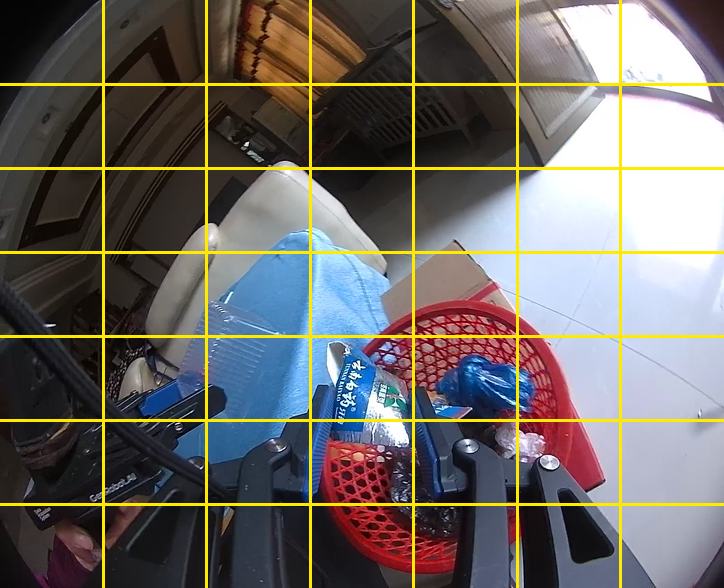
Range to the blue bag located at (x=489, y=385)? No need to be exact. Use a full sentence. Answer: The distance from the camera to the blue bag located at (x=489, y=385) is 196 millimeters.
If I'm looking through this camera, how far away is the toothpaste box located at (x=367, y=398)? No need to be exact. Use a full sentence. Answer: The toothpaste box located at (x=367, y=398) is at a depth of 115 millimeters.
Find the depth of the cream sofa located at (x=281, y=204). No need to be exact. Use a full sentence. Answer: The estimated depth of the cream sofa located at (x=281, y=204) from the camera is 892 millimeters.
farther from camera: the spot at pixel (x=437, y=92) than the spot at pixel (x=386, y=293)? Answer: yes
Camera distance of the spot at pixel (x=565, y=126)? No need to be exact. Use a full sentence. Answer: In camera coordinates, the spot at pixel (x=565, y=126) has a depth of 875 millimeters.
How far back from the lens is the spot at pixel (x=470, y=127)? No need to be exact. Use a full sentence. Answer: The depth at the spot at pixel (x=470, y=127) is 1424 millimeters.
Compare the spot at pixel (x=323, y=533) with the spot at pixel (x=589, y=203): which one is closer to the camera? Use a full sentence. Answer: Of the spot at pixel (x=589, y=203) and the spot at pixel (x=323, y=533), the one nearer the lens is the spot at pixel (x=323, y=533).
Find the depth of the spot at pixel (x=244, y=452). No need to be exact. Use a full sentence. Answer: The spot at pixel (x=244, y=452) is at a depth of 294 millimeters.
